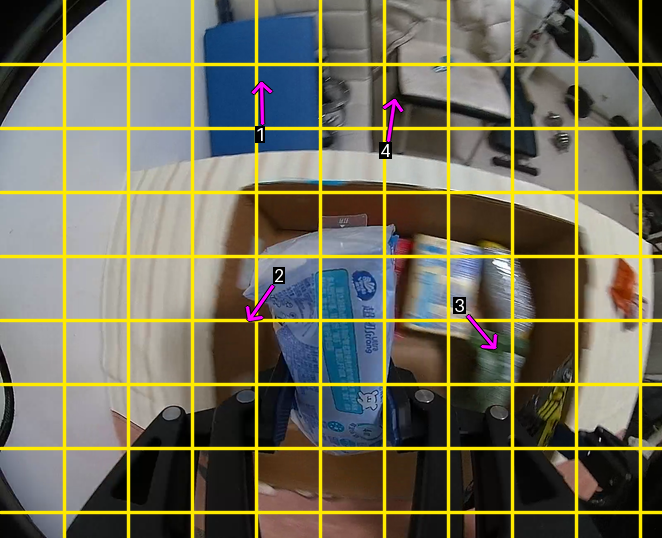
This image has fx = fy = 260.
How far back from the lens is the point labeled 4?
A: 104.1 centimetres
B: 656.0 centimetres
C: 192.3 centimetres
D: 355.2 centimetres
A
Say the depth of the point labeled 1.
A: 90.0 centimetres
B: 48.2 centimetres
B
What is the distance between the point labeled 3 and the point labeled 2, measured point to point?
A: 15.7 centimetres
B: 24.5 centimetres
B
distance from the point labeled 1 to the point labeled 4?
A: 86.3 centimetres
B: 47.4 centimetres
A
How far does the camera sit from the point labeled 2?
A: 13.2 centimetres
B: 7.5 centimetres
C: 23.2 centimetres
C
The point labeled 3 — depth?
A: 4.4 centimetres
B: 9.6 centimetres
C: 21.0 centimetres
C
